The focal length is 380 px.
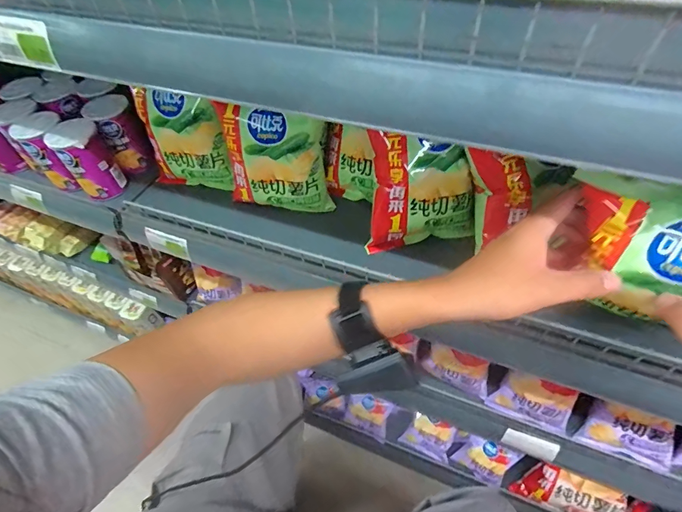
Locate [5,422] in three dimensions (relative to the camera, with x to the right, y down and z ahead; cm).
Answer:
(-19.5, 9.7, 22.1)

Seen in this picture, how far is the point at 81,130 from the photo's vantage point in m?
0.57

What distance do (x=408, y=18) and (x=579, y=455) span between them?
2.318ft

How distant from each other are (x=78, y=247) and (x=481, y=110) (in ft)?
3.42

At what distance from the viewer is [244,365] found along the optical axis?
33.3cm

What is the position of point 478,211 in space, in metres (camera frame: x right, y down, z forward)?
(0.168, -0.054, 0.466)

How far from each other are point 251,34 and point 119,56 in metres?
0.13

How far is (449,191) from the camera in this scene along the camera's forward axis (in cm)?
46.6

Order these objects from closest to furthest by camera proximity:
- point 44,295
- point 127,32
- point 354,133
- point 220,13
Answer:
point 220,13 → point 127,32 → point 354,133 → point 44,295

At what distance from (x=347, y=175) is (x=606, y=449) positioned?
1.942ft

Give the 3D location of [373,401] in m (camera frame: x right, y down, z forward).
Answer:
(0.077, 0.345, 0.902)

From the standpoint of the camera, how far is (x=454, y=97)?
0.26 m

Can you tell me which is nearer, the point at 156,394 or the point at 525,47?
the point at 525,47

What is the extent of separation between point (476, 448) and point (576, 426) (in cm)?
24.9

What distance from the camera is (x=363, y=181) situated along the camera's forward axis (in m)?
0.55

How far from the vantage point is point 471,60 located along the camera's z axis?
23.3 centimetres

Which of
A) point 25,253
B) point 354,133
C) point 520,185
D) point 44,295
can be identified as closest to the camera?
point 520,185

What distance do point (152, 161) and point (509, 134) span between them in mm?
624

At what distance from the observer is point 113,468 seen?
0.27m

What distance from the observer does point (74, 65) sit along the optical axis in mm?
347

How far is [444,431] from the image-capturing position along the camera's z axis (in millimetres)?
876

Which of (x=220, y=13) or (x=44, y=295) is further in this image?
(x=44, y=295)

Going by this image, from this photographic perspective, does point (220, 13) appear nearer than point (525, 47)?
No
